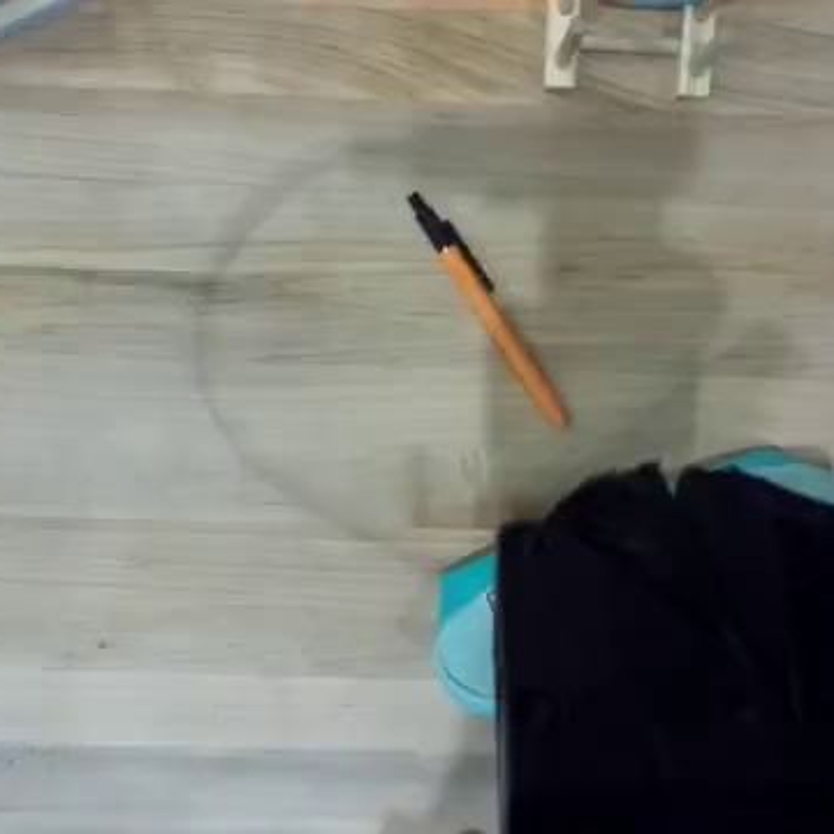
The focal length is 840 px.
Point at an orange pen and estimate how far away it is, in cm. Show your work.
Position in the image: (464, 269)
Endpoints: (413, 193), (567, 424)
Apparent size = √((567 - 413)² + (424 - 193)²) = 278 px
Physical size ≈ 14.8 cm
Depth = focal length · physical size / apparent size = 840 · 14.8 / 278 = 44.7 cm
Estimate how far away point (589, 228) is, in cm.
44.8
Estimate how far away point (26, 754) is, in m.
0.492
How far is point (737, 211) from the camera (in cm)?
44.7
